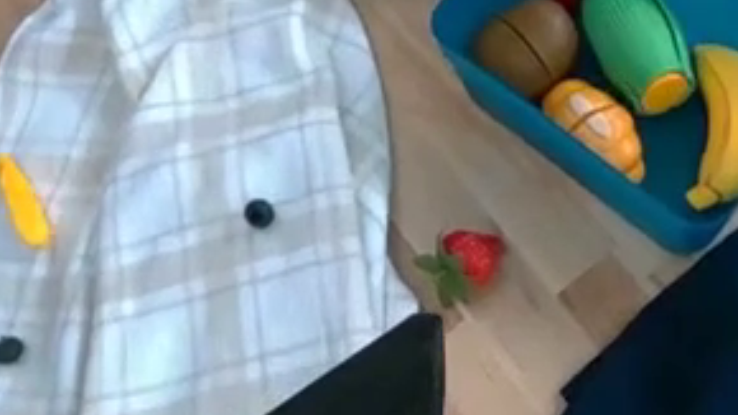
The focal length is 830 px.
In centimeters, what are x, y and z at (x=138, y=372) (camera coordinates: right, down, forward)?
(-11.2, 8.3, 44.8)

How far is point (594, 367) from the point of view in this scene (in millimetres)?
399

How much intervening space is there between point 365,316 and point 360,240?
0.133 ft

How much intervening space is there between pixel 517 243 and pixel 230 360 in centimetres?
15.8

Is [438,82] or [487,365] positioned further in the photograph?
[438,82]

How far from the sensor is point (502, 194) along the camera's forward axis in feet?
1.487

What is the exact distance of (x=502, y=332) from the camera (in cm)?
42.4

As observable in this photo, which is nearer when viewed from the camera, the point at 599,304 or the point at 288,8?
the point at 599,304

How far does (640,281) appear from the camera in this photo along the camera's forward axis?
1.360 feet

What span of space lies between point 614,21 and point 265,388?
0.855ft

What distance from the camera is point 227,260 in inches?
17.94

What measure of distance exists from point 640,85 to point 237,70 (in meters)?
0.230

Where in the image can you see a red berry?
[466, 258]

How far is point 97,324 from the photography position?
1.519 feet

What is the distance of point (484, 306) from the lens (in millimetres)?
431

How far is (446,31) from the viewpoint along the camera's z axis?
44.0 cm

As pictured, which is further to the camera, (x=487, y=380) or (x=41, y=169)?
(x=41, y=169)

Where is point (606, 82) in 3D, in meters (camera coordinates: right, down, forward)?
(0.134, -0.070, 0.451)
